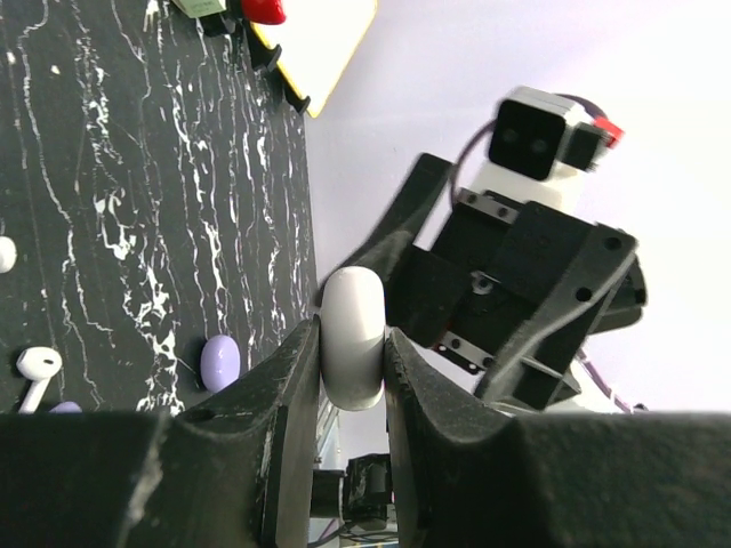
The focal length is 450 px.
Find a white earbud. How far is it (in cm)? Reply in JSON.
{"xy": [39, 362], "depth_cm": 20.5}
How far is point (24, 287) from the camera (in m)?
0.21
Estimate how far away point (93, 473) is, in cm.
3.2
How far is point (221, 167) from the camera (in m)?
0.43
